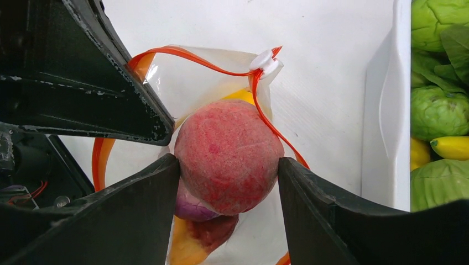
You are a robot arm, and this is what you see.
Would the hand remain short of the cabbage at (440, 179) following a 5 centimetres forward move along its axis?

No

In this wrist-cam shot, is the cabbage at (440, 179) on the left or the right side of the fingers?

Right

